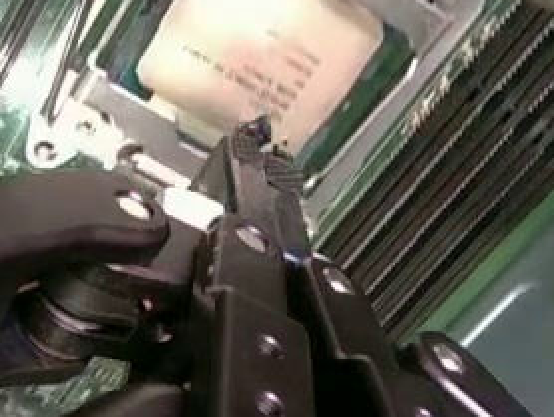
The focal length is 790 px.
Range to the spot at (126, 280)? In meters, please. 0.111 meters
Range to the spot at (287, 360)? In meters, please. 0.097 meters
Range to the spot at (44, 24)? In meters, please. 0.166 meters
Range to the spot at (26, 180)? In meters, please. 0.106 meters
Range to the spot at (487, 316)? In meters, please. 0.215 meters
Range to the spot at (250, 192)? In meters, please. 0.149 meters
